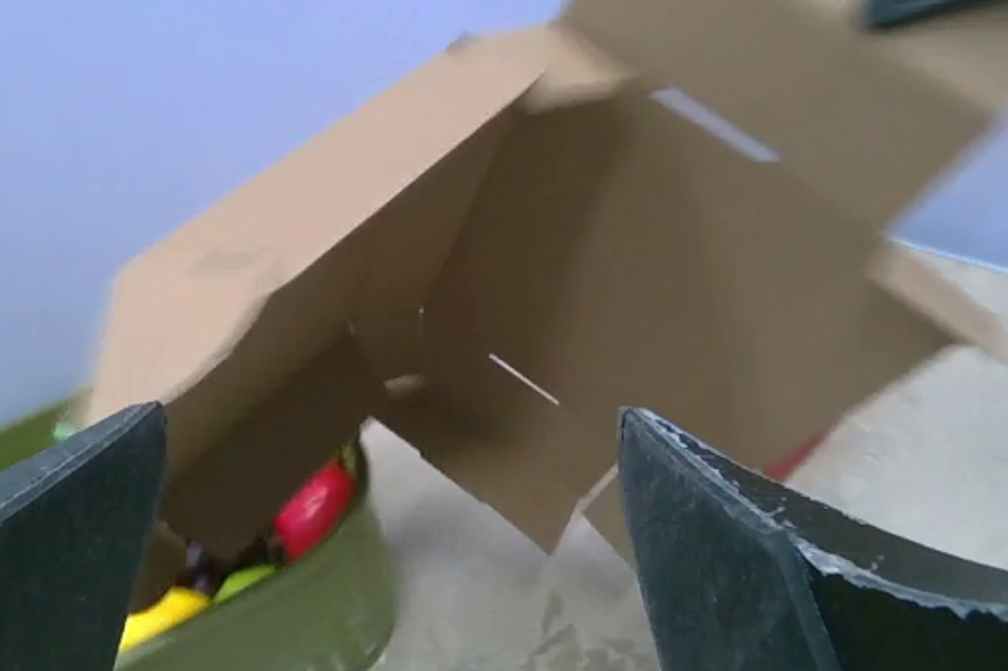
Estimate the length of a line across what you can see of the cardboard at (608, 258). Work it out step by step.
Physical span ≈ 27.8 cm
Endpoints: (444, 51), (771, 462)
Span in the image = √((771 - 444)² + (462 - 51)²) = 525 px
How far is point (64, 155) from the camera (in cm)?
61.0
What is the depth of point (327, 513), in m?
0.567
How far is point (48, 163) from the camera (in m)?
0.604
